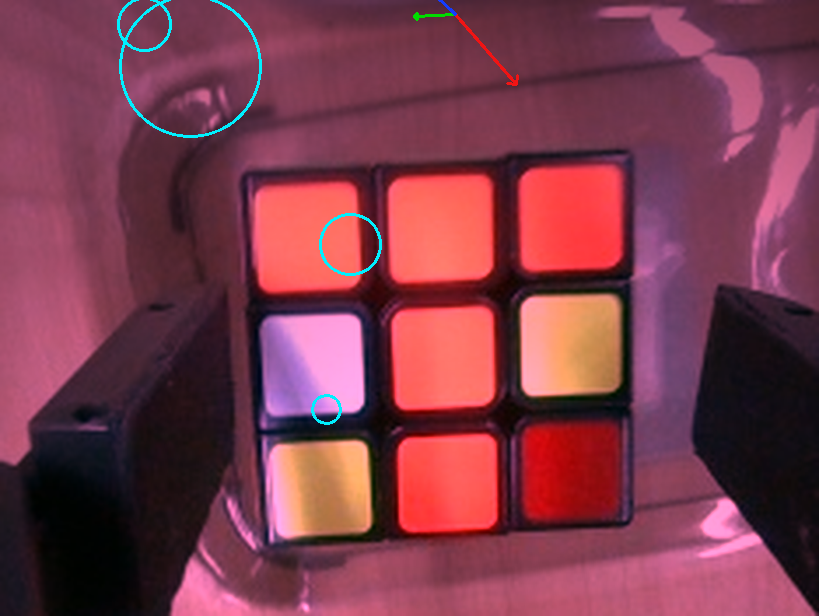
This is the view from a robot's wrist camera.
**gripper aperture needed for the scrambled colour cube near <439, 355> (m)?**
0.056 m

